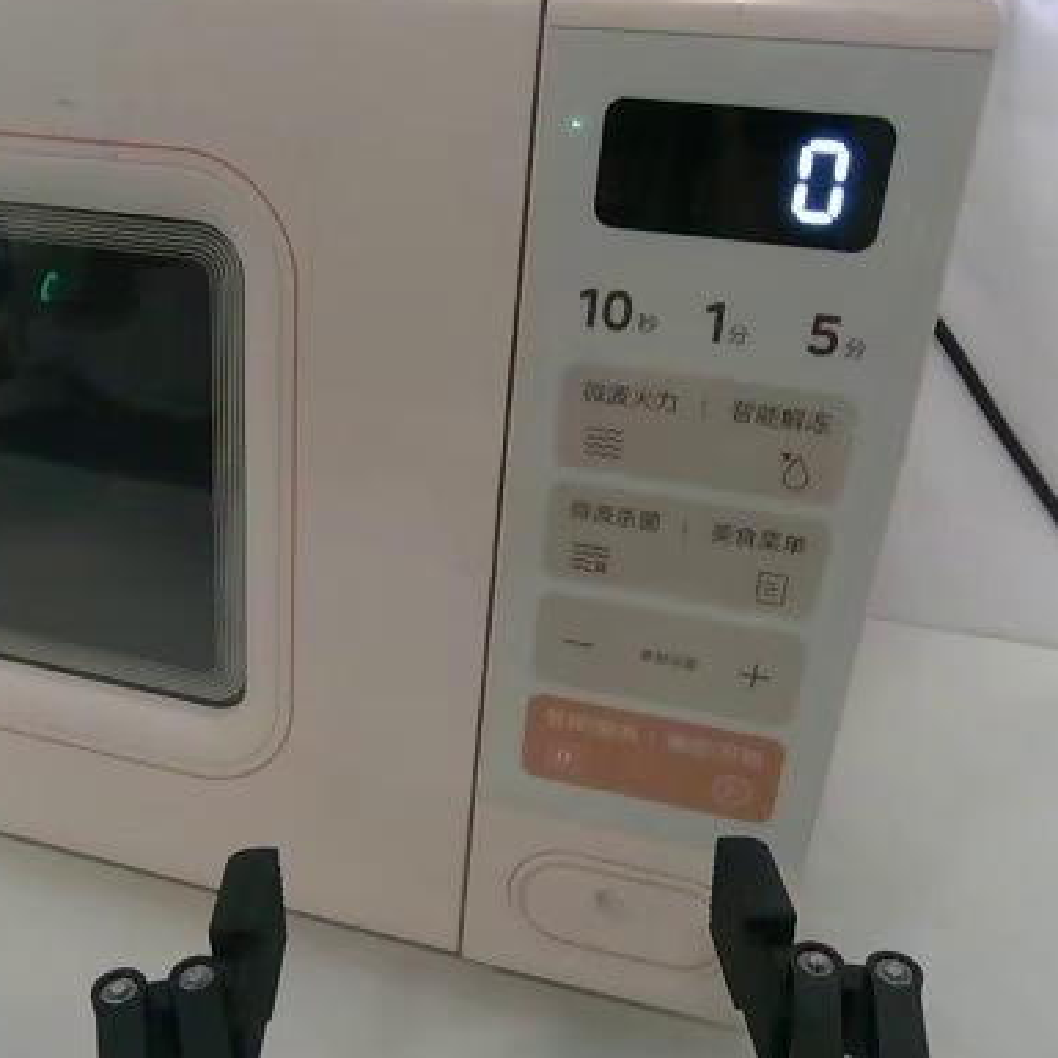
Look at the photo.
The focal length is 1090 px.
Give me the longest visible dimension of the orange key. Round it.
Answer:
Roughly 6 cm.
What is the depth value of the wide cream button? Round it.
Answer:
It's roughly 27 cm from the lens.
Find the depth of the orange key. Round it.
Answer:
Roughly 26 cm from the viewpoint.
